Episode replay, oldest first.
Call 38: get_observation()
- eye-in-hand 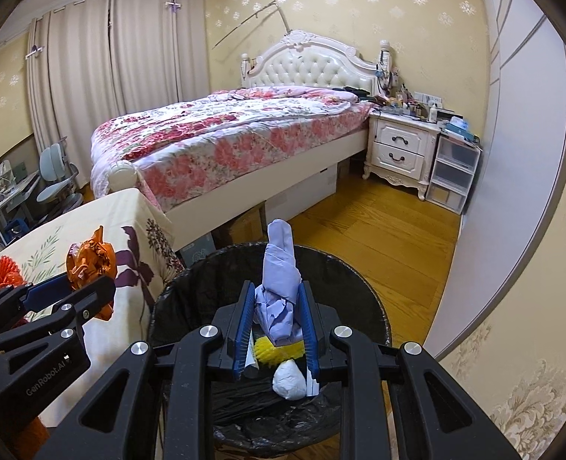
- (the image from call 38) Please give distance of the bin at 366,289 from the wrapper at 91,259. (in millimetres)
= 275
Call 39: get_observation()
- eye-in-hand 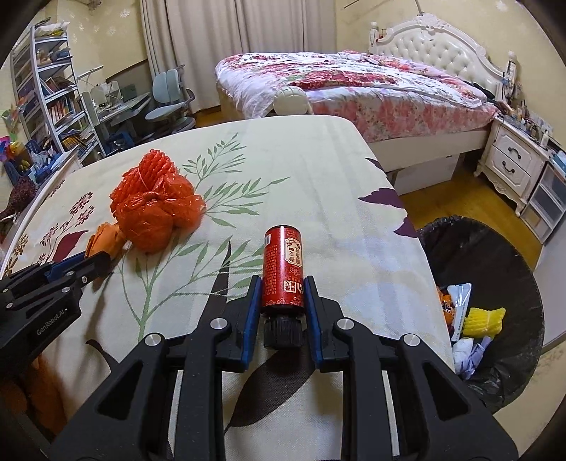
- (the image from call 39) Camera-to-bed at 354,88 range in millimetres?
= 565
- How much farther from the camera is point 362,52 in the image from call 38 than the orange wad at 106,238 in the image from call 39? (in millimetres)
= 1359
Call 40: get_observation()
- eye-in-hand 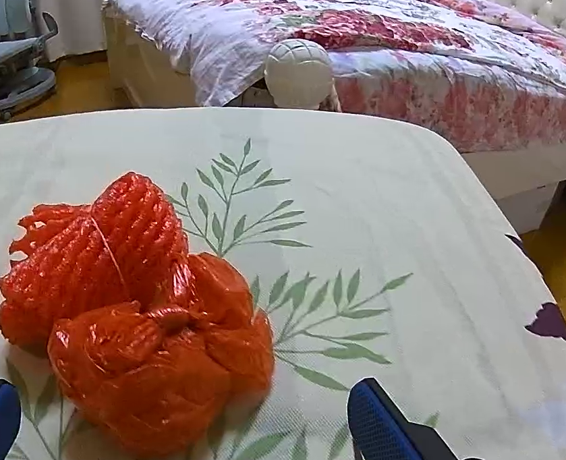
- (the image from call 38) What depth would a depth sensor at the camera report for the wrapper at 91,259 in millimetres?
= 112
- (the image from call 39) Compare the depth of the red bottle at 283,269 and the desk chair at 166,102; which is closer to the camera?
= red bottle
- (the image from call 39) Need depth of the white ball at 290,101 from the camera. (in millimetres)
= 476
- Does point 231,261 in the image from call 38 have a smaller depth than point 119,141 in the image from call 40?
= no
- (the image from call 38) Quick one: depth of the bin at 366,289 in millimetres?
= 257
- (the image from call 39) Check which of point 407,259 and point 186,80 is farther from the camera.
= point 186,80
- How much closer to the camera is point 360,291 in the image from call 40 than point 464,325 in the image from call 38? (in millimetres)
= 173
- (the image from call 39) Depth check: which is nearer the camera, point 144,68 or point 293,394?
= point 293,394
